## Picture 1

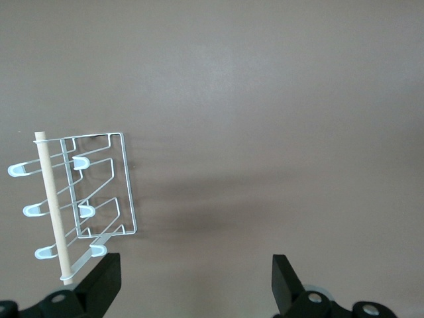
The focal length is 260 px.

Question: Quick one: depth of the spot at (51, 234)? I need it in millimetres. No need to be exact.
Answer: That's 580 millimeters.

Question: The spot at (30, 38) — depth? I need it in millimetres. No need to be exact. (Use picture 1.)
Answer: Looks like 512 millimeters.

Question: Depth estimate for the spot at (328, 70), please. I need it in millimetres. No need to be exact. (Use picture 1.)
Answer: 524 millimeters or so.

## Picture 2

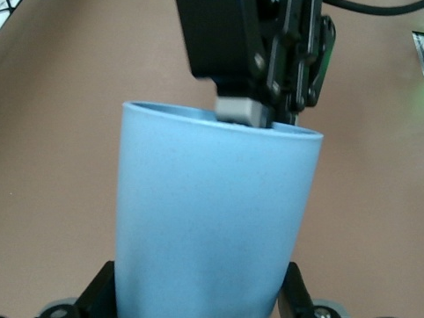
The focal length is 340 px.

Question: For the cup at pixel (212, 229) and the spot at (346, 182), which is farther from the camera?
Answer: Looks like the spot at (346, 182).

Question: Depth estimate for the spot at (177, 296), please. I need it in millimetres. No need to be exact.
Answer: Roughly 116 millimeters.

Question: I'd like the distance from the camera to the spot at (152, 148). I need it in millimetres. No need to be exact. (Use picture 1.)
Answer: 550 millimeters.

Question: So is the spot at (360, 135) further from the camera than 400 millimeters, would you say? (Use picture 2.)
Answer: yes

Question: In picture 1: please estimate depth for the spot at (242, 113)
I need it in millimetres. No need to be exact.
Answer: Roughly 538 millimeters from the viewpoint.

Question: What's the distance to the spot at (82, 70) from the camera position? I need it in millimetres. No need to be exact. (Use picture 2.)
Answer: I'd say 640 millimeters.

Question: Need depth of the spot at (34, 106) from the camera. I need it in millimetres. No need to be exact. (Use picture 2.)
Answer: I'd estimate 584 millimeters.

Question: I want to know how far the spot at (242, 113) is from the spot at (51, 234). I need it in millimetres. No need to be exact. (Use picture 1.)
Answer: My estimate is 507 millimeters.

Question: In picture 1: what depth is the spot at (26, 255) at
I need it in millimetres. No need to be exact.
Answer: Roughly 590 millimeters from the viewpoint.

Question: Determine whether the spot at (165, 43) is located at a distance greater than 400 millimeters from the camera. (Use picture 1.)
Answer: yes

